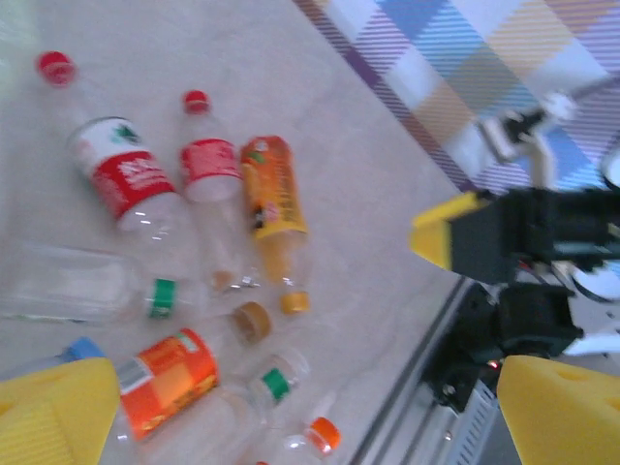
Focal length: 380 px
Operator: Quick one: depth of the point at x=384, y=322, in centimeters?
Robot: 48.7
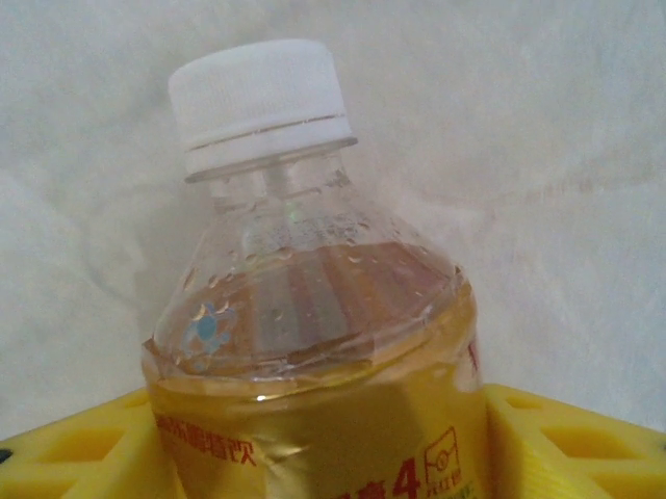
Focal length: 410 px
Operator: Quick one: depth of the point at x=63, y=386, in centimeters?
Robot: 11.6
